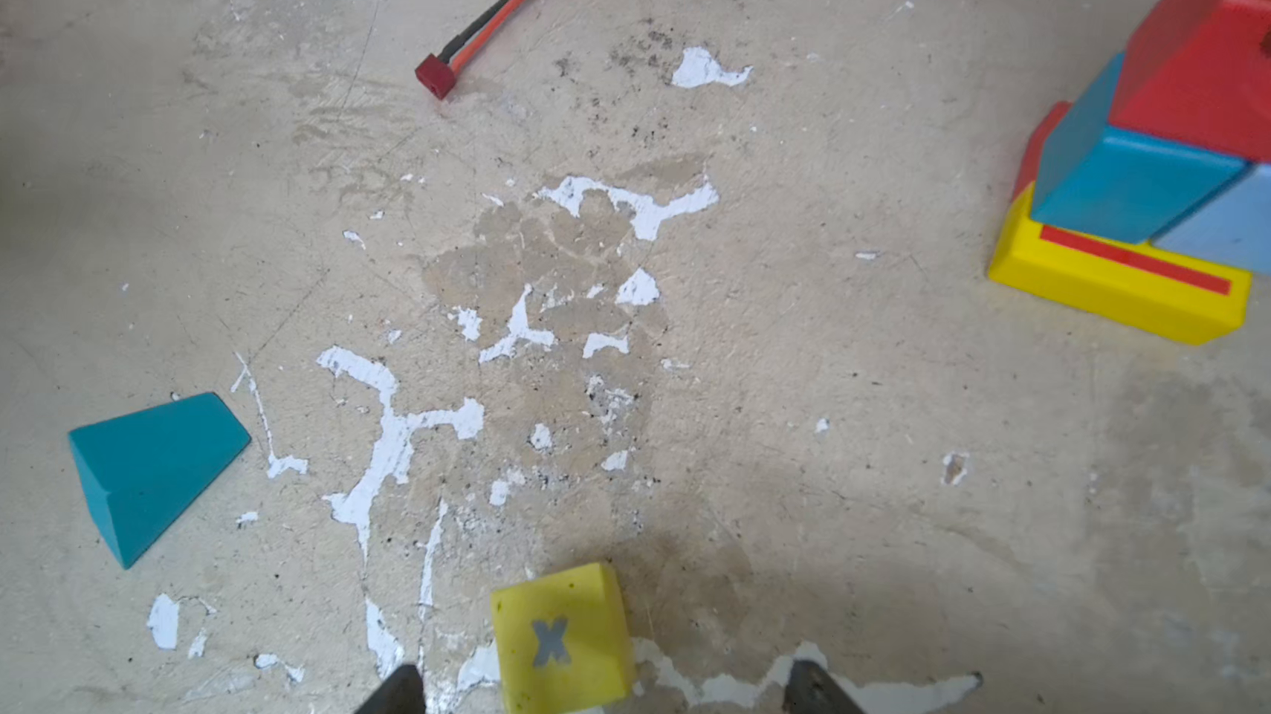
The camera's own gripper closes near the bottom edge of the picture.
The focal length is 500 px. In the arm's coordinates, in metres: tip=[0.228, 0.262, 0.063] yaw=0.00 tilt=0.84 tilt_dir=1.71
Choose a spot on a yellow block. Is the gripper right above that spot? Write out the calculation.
Yellow block: pixel (557, 620)
Going straight down, the gripper lands at: (614, 676)
Gap right in the image: about -0.014 m
Gap up in the image: about 0.012 m
Image right, in the arm's axes = (cos(yaw), sin(yaw)) = (cos(0.00), sin(0.00)) = (1.000, 0.000)
Image up, in the arm's axes = (-sin(yaw), cos(yaw)) = (0.000, 1.000)
Move = gap right * image right + gap up * image up = -0.014 * (1.000, 0.000) + 0.012 * (0.000, 1.000) = (-0.014, 0.012) m
Goal = tip + move = (0.228, 0.262) + (-0.014, 0.012) = (0.214, 0.274) m
Distance to move = sqrt((-0.014)^2 + 0.012^2) = 0.018 m
Lined up (within 0.02 m)? 0.018 < 0.02, so yes
